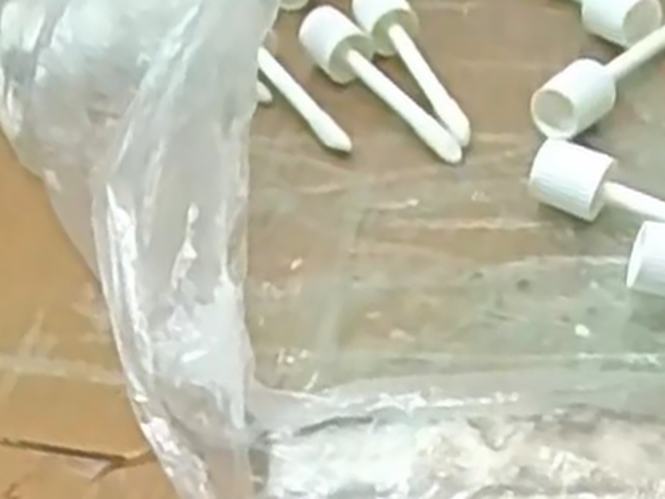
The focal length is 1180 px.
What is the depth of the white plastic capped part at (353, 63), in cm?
38.8
